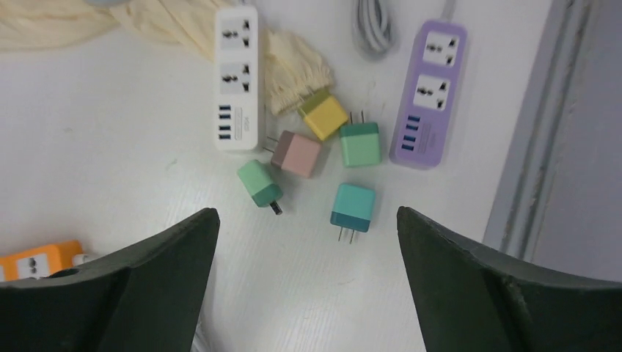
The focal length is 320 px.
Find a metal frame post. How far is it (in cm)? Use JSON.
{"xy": [539, 138], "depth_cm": 36.7}
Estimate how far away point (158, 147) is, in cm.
37.3
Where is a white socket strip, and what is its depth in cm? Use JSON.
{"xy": [237, 77], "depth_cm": 34.0}
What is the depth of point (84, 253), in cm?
36.6
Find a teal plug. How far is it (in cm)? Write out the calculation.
Location: (352, 207)
Endpoints: (333, 209), (370, 218)
Apparent size = sqrt((370 - 333)**2 + (218 - 209)**2) = 38 px
Physical size ~ 4.0 cm
Distance from the camera = focal length * physical size / apparent size = 320 * 4.0 / 38 = 33.7 cm
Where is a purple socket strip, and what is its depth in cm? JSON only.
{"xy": [428, 91], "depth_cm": 33.4}
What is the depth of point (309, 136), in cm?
36.5
